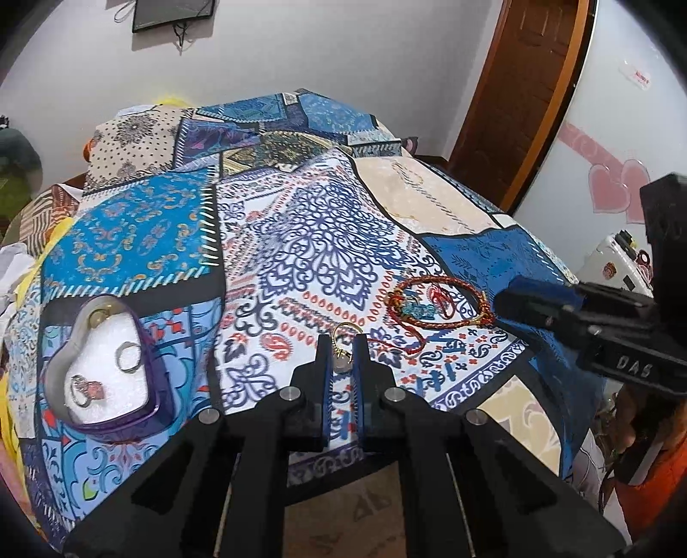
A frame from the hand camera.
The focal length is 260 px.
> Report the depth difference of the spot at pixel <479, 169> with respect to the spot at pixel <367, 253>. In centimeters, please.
about 154.1 cm
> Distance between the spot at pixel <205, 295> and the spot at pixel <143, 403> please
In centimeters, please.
about 10.2 cm
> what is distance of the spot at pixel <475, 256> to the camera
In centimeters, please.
about 22.1 cm
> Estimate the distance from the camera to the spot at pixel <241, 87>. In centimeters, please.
about 103.2 cm
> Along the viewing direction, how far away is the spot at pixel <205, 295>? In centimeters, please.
about 18.5 cm
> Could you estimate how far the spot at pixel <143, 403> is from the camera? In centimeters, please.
about 9.7 cm
